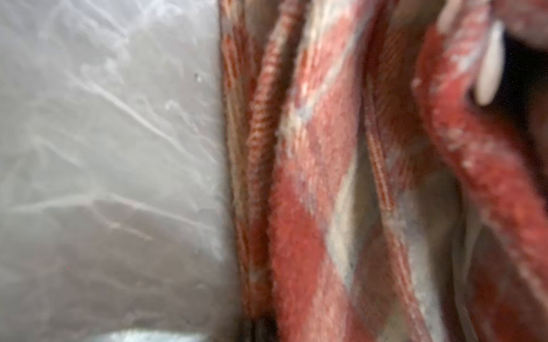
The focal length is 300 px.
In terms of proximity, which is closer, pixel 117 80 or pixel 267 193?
pixel 117 80

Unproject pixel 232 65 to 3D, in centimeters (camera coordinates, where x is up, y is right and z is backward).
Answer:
(2.6, -1.1, -7.9)

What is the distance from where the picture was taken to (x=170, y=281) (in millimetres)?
77

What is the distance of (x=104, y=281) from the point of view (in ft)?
0.214

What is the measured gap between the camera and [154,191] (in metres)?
0.070

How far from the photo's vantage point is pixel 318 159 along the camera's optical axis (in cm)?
8.6

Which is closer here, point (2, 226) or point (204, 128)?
point (2, 226)

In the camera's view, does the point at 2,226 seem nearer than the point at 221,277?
Yes

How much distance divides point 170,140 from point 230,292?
0.156ft

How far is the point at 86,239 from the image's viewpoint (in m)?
0.061

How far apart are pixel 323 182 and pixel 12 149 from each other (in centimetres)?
7.1

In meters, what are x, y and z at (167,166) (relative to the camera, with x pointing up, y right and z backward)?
(0.001, -0.026, -0.071)

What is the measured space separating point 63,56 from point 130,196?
2.9 centimetres

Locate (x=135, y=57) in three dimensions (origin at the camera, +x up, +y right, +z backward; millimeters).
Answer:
(23, -30, -62)

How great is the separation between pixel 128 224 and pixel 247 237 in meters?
0.034

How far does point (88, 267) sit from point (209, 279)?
0.107ft

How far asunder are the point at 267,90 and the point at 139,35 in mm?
32

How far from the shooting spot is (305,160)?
0.274 ft

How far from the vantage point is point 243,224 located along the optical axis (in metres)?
0.089

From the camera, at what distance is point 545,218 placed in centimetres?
6.2

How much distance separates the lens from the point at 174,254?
0.077m
